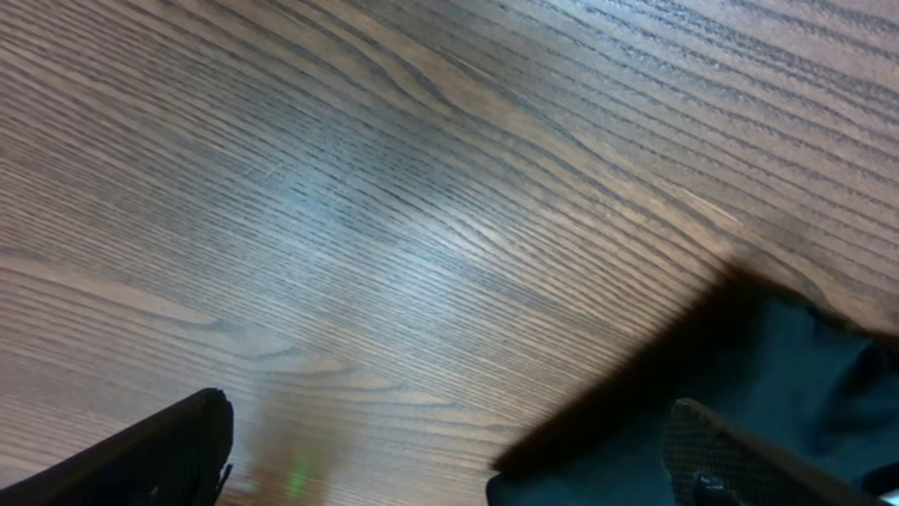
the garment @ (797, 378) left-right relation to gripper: right
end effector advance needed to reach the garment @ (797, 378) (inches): 4
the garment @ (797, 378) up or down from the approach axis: down
